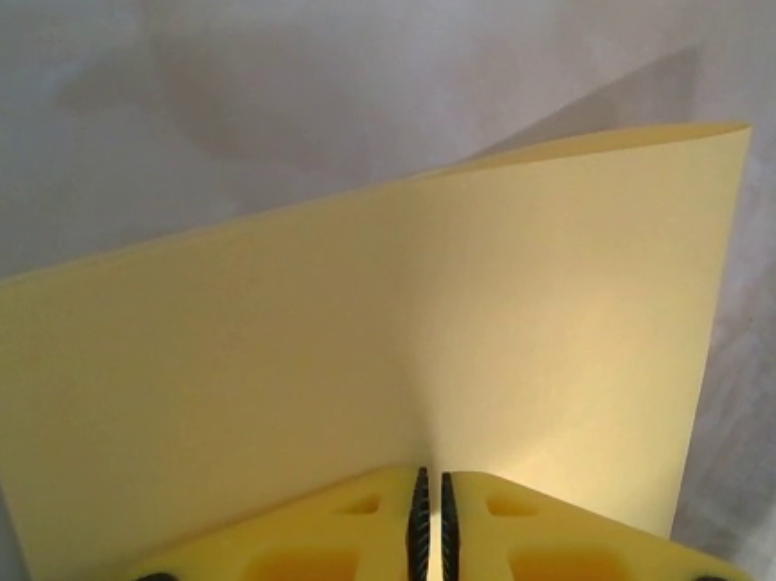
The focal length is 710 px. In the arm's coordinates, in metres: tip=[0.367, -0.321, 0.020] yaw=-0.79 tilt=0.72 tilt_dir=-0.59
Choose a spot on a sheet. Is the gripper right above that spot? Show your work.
Sheet: at (406, 330)
Where the gripper would land: (425, 496)
Error right in the picture ≈ -0.004 m
Error up in the picture ≈ 0.027 m
Picture right, in the arm's axes = (cos(yaw), sin(yaw)) = (cos(-0.79), sin(-0.79)) = (0.704, -0.710)
Picture up, in the arm's axes = (-sin(yaw), cos(yaw)) = (0.710, 0.704)
Move = error right × picture right + error up × picture up = -0.004 × (0.704, -0.710) + 0.027 × (0.710, 0.704) = (0.016, 0.022) m
New position = tip + move = (0.367, -0.321) + (0.016, 0.022) = (0.383, -0.299) m
Length of the move = √(0.016² + 0.022²) = 0.027 m
Lined up (within 0.02 m)? 0.027 ≥ 0.02, so no
